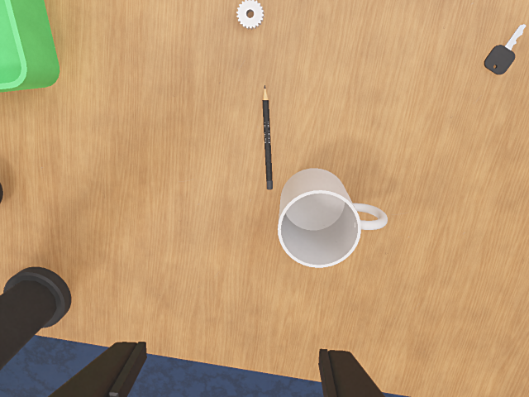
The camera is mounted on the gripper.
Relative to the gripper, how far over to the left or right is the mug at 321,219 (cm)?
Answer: 7.3 cm right
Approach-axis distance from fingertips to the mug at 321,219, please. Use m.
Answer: Approx. 0.385 m
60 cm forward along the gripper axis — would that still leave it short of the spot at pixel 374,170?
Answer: No
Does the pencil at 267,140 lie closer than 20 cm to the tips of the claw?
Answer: No
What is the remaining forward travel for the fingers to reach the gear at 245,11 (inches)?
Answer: Approx. 14.4 in
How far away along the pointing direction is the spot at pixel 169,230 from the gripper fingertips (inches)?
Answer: Approx. 15.7 in
